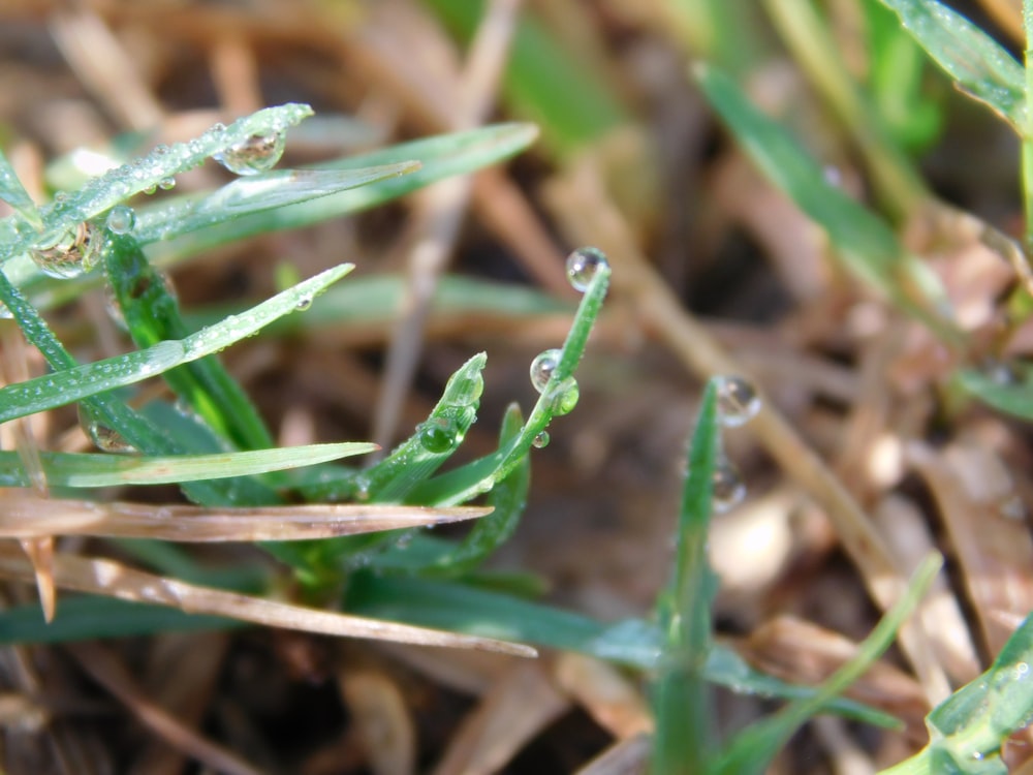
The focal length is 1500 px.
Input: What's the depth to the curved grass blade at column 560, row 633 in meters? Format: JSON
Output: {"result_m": 0.060}
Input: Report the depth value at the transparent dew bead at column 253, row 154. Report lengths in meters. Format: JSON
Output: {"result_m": 0.055}
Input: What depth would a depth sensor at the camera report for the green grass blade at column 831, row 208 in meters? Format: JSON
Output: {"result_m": 0.069}
